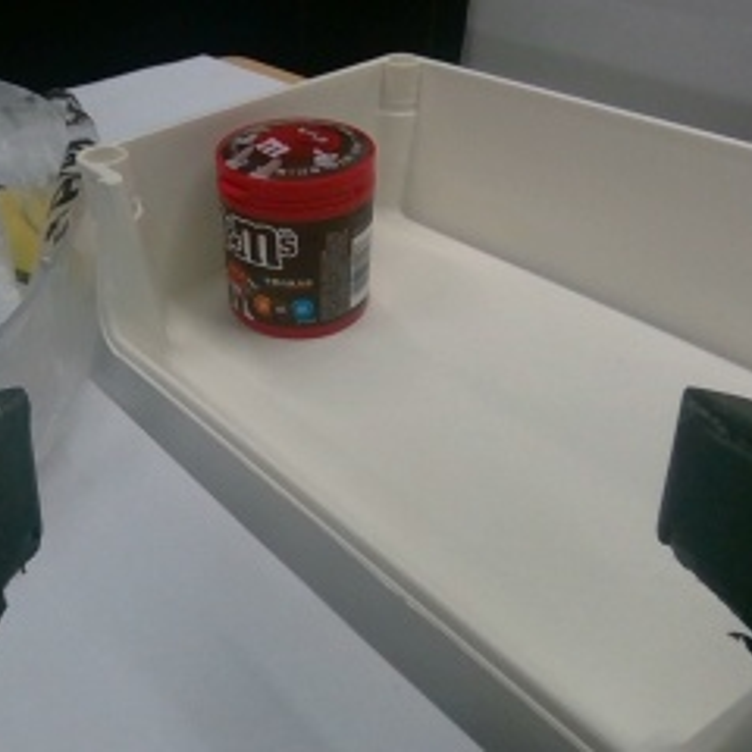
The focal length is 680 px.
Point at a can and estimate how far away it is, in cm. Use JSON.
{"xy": [292, 164], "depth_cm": 25.6}
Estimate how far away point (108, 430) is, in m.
0.256
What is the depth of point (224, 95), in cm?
54.1
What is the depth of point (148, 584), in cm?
20.8
